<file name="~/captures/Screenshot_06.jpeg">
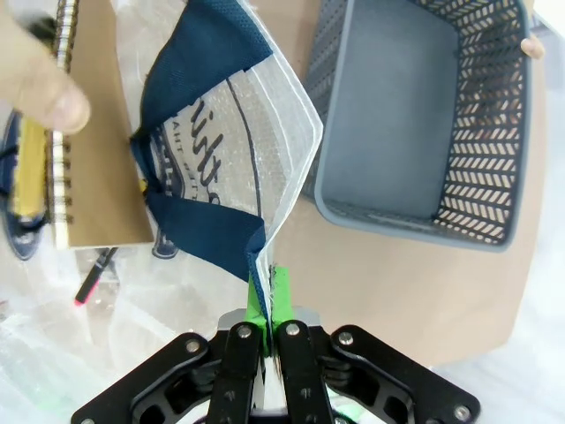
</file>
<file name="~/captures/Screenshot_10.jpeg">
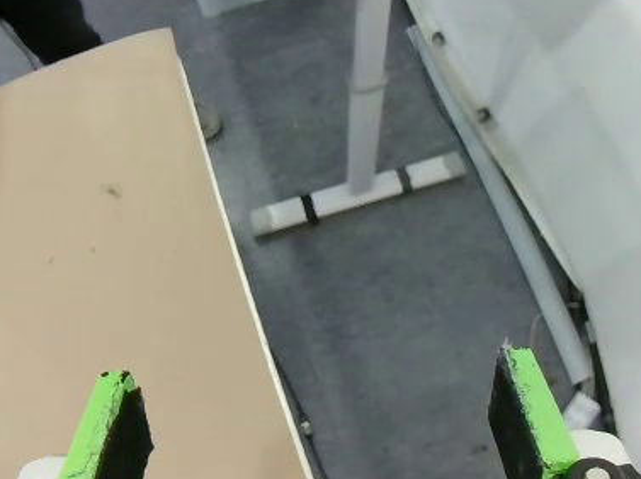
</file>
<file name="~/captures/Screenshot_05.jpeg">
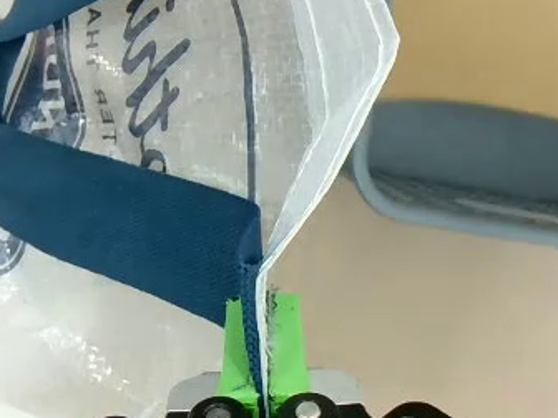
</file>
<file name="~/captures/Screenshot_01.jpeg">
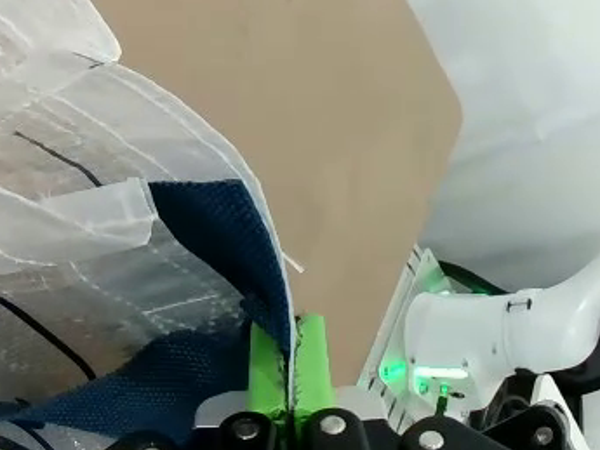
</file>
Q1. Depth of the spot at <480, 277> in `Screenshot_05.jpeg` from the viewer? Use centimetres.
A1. about 38.3 cm

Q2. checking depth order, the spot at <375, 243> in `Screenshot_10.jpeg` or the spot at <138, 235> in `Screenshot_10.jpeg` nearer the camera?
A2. the spot at <138, 235> in `Screenshot_10.jpeg`

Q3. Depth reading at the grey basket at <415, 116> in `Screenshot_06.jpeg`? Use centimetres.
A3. about 36.9 cm

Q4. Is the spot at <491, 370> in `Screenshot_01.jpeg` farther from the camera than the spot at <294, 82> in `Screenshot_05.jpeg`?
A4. yes

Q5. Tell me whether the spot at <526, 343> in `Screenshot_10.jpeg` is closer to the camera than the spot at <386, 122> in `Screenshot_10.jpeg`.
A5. yes

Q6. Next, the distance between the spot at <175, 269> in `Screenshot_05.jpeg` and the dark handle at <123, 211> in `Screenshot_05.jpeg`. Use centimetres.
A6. about 2.5 cm

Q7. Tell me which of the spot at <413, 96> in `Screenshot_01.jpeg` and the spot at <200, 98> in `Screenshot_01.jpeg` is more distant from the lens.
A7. the spot at <413, 96> in `Screenshot_01.jpeg`

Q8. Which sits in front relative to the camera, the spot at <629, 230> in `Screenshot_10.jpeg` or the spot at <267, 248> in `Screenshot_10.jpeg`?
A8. the spot at <629, 230> in `Screenshot_10.jpeg`

